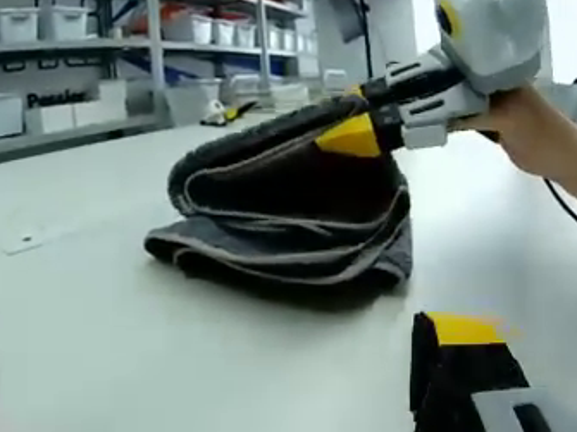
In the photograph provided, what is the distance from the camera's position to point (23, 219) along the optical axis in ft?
1.187

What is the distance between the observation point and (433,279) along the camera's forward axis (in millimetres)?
262

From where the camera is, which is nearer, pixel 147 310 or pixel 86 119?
pixel 147 310

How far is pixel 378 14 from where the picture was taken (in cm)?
570.9

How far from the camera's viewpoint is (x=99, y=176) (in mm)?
571

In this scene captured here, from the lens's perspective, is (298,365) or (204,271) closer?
(298,365)

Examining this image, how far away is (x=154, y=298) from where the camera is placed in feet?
0.787

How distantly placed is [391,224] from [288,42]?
430.9 centimetres

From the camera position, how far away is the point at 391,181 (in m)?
0.301

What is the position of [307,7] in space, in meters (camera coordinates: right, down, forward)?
(0.393, -2.860, 4.546)

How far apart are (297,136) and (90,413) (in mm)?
234

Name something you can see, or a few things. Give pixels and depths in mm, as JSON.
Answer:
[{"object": "towel", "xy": [290, 203], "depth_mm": 307}]

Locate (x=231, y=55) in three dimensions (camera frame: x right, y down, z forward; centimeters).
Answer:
(-60.5, -182.9, 387.9)

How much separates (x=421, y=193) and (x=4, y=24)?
7.326ft

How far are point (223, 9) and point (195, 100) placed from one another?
190.3cm

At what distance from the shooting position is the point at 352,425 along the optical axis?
0.145 m

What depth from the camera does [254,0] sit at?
3325mm

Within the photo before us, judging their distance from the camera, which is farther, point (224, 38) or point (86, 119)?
point (224, 38)
